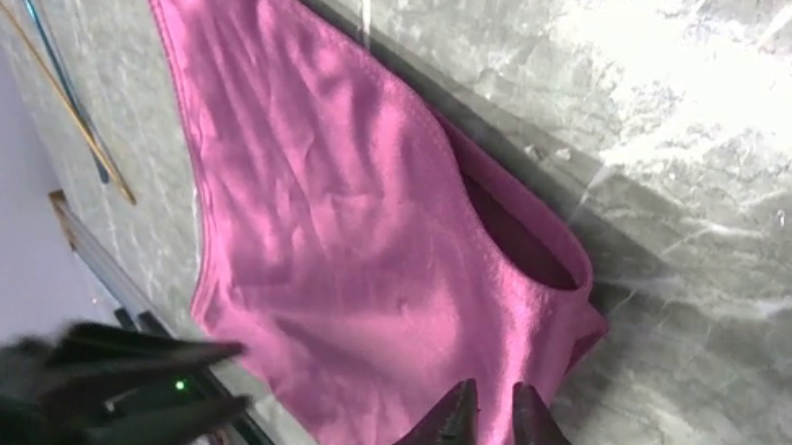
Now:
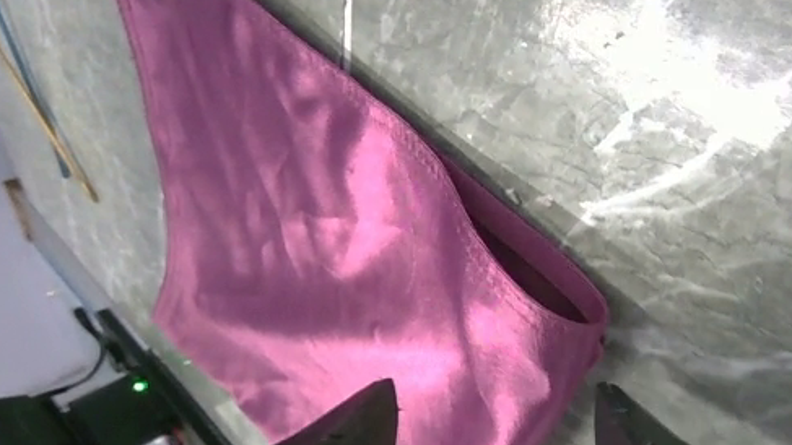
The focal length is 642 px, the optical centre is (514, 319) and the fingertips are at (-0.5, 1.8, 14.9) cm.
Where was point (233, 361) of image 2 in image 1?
[268, 352]
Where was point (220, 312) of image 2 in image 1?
[253, 303]
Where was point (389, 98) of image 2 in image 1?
[405, 68]
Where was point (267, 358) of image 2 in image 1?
[300, 346]
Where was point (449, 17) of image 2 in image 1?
out of view
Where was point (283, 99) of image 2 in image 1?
[308, 80]
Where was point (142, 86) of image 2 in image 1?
[174, 83]
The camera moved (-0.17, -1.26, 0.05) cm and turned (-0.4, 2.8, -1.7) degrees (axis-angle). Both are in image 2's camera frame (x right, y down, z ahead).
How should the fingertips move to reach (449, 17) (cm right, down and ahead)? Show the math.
In image 1: out of view, so can't triangulate
Depth ≈ 15.4 cm
Right of the camera = (x - centre x) × depth / focal length = (449 - 514) × 15.4 / 642 = -1.6 cm
Down from the camera = (y - centre y) × depth / focal length = (17 - 319) × 15.4 / 642 = -7.2 cm
Offset = (right, down, depth) - fingertips = (-1.6, -7.2, 15.4) - (-0.5, 1.8, 14.9) = (-1.1, -9.0, 0.5) cm
Between the fingers? no
